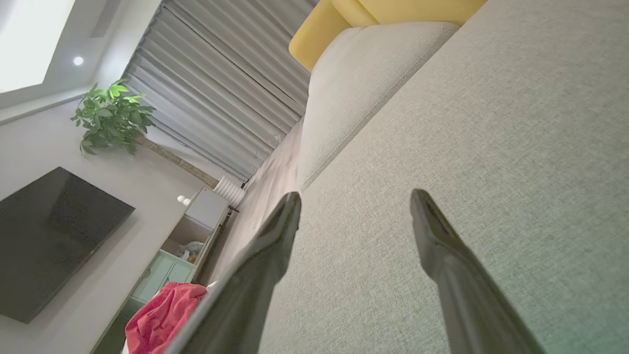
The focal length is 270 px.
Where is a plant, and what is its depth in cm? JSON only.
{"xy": [111, 117], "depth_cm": 274.5}
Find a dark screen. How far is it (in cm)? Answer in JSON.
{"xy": [52, 238], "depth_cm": 191.3}
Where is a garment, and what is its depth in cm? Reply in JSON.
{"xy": [161, 315], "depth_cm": 43.8}
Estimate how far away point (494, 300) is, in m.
0.062
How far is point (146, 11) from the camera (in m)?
3.062
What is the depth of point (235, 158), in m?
4.083
